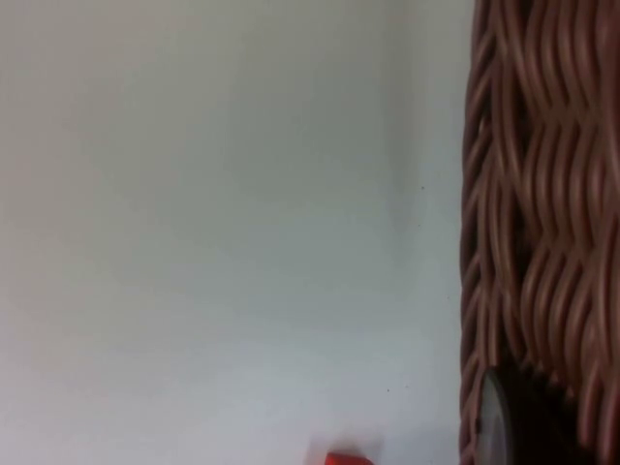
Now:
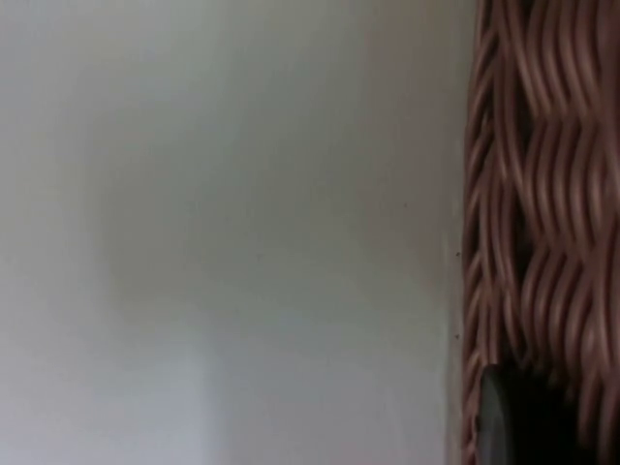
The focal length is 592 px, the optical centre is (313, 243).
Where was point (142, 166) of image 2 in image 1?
[303, 128]
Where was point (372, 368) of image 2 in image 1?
[378, 236]
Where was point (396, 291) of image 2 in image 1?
[392, 203]
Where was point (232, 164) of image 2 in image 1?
[334, 134]
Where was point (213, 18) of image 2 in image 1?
[336, 79]
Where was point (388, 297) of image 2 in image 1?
[388, 205]
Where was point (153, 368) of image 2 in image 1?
[293, 209]
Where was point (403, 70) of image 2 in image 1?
[403, 109]
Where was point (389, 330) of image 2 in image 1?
[387, 220]
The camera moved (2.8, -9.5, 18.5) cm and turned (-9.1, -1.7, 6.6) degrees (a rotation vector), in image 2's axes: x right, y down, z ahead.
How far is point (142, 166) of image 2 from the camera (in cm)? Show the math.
Same point in image 1: (303, 128)
Lens distortion: small
Corrected for the turn = (303, 128) rotated by (9.1, 1.7, -6.6) degrees = (301, 28)
Shift in x = 301 − 142 = 159 px
Pixels from centre = 301 − 313 = -12 px
Depth = (focal length × move right − pixels from centre × move ahead) / shift = (592 × 2.8 − (-12) × 18.5) / 159 = (1657.6 − (-222)) / 159 = 1879.6 / 159 = 11.8 cm
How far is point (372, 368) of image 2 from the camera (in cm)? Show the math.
Same point in image 1: (378, 236)
Lens distortion: small
Corrected for the turn = (378, 236) rotated by (9.1, 1.7, -6.6) degrees = (390, 132)
Shift in y = 132 − 368 = -236 px
Pixels from centre = 132 − 243 = -111 px
Depth = (focal length × move down − pixels from centre × move ahead) / shift = (592 × (-9.5) − (-111) × 18.5) / (-236) = (-5624 − (-2053.5)) / (-236) = -3570.5 / (-236) = 15.1 cm
